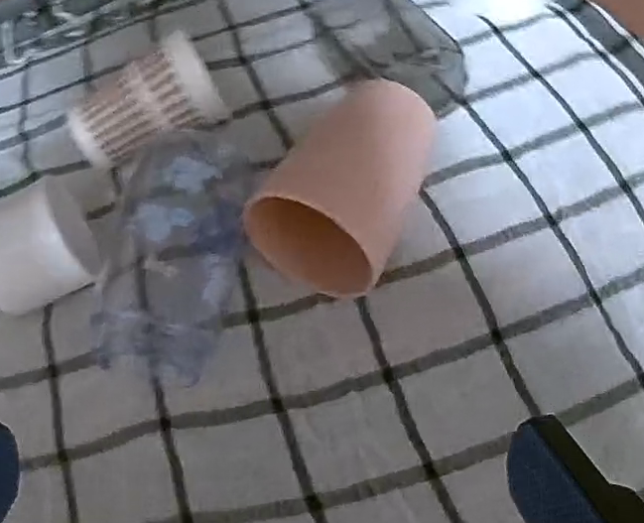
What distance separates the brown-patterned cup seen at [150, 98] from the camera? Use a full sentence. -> The distance from the camera to the brown-patterned cup seen at [150, 98] is 356 millimeters.
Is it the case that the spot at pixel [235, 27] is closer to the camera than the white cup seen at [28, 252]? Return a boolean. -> false
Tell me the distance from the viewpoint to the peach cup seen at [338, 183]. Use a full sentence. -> From where the picture was taken, the peach cup seen at [338, 183] is about 281 millimeters away.
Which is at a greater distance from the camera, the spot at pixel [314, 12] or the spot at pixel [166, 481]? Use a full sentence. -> Between the spot at pixel [314, 12] and the spot at pixel [166, 481], the object deeper in the scene is the spot at pixel [314, 12].
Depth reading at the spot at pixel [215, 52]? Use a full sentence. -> The estimated depth of the spot at pixel [215, 52] from the camera is 447 millimeters.
